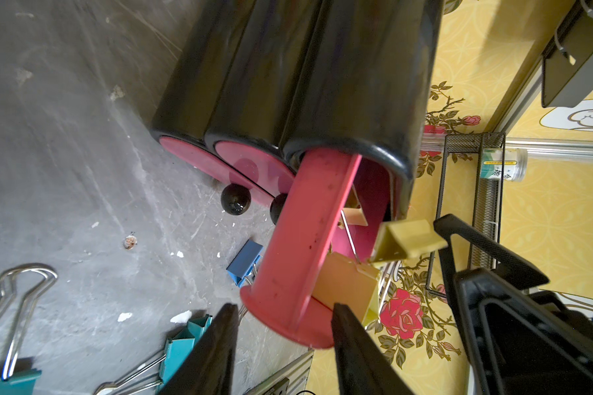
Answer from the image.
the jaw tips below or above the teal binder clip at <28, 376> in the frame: Above.
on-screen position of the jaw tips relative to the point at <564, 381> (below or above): Above.
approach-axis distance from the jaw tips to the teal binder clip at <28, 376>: 0.007m.
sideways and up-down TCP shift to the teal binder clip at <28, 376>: 0.148m to the left, 0.061m down.
